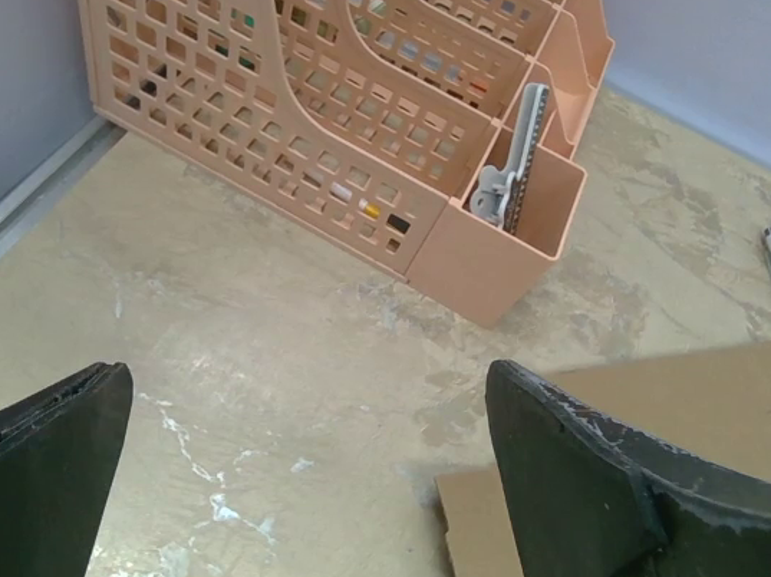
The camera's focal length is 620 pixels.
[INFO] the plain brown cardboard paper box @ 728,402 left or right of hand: Right
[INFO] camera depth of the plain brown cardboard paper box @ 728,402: 43 cm
